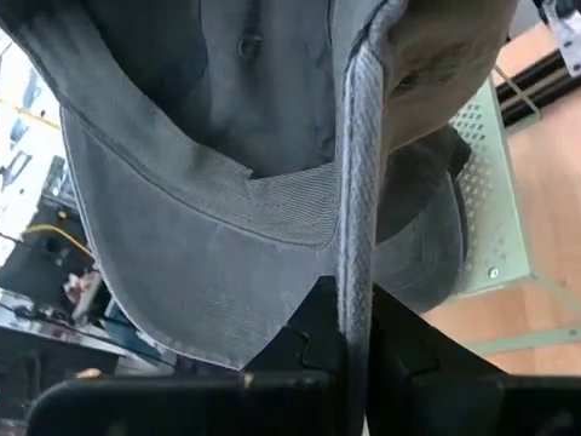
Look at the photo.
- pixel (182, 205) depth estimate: 0.166 m
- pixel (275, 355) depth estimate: 0.064 m
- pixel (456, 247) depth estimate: 0.341 m
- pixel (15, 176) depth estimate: 3.221 m
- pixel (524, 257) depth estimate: 0.309 m
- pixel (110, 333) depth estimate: 2.729 m
